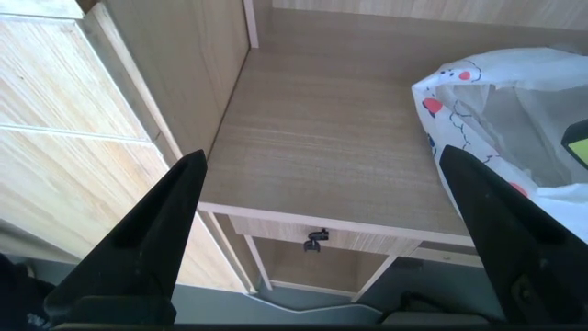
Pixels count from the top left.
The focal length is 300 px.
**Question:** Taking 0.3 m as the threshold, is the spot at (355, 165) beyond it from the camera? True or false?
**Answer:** True.

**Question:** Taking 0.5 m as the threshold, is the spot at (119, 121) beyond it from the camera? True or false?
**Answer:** False.

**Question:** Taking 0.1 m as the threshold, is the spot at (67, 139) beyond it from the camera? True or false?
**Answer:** True.

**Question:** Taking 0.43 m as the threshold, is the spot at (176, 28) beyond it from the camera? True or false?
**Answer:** False.

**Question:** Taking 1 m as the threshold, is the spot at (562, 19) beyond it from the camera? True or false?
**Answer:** False.

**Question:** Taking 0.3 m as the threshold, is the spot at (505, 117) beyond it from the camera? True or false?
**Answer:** True.

